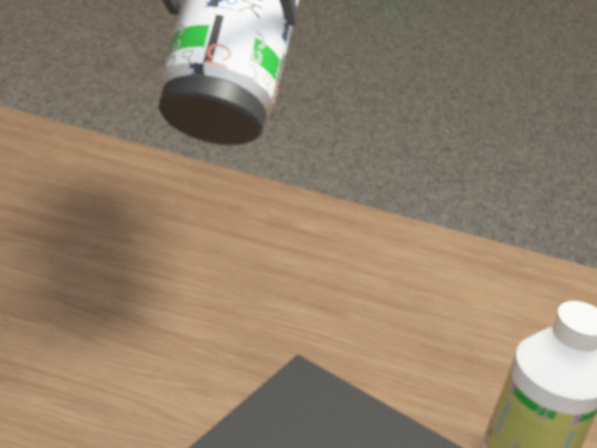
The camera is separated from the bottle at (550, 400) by 63 centimetres.
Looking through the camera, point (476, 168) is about 269 centimetres away.
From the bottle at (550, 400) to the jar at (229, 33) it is 28 centimetres.
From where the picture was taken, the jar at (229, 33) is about 65 centimetres away.
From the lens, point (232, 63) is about 64 centimetres away.
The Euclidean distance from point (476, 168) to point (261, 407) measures 209 centimetres.
